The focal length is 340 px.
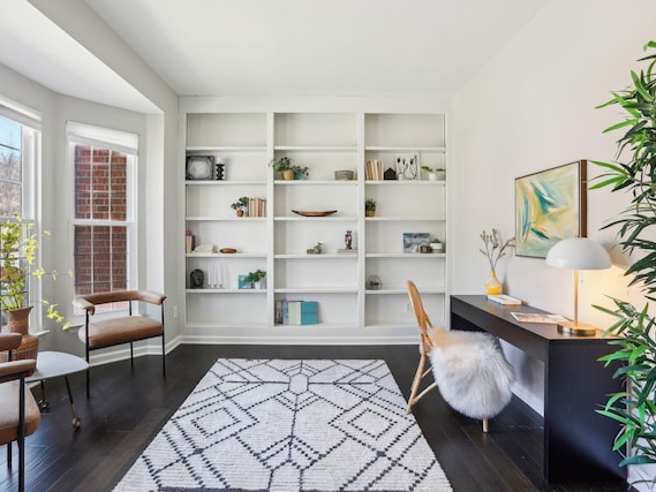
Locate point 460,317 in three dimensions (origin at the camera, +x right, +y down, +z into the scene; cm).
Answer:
(109, 59, 287)

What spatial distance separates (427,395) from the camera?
8.78ft

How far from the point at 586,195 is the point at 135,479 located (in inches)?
115

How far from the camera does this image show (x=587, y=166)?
2.09 metres

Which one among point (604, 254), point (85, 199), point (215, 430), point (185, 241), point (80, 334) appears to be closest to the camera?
point (604, 254)

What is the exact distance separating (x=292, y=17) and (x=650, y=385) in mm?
2808

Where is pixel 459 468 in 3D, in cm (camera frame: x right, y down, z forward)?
(70, 120, 188)

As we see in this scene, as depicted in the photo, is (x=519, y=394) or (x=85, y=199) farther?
(x=85, y=199)

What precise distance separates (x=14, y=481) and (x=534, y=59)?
13.4 ft

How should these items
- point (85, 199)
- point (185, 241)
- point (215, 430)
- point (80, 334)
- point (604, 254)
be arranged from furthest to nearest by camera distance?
point (185, 241)
point (85, 199)
point (80, 334)
point (215, 430)
point (604, 254)

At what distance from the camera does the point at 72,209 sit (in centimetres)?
311

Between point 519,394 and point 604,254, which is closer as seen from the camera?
point 604,254

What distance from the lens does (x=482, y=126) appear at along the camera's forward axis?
129 inches

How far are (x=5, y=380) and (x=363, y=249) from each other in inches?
122

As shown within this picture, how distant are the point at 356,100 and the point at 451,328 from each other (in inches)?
103

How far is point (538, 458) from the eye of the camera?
6.48 feet

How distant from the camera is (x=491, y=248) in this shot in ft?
10.3

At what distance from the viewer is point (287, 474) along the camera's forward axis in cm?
178

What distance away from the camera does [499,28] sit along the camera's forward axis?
2.67 metres

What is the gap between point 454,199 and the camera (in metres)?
3.91

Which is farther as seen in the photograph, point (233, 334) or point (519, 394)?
point (233, 334)

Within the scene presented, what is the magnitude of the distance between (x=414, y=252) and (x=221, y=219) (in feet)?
7.34

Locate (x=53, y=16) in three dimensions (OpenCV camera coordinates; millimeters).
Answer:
(-1644, -1373, 1993)
